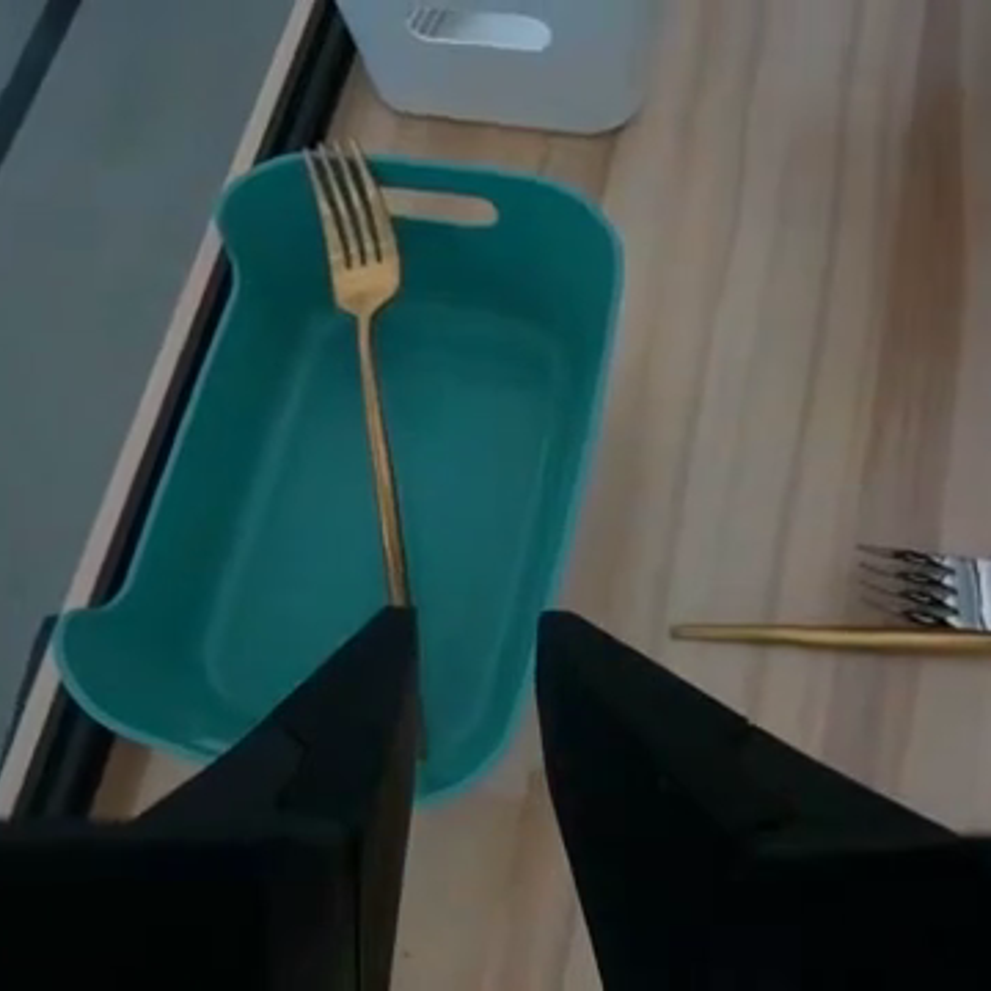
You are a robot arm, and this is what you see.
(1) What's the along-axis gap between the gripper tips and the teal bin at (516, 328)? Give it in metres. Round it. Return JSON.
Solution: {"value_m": 0.26}
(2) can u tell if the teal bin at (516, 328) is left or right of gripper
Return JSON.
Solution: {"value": "right"}
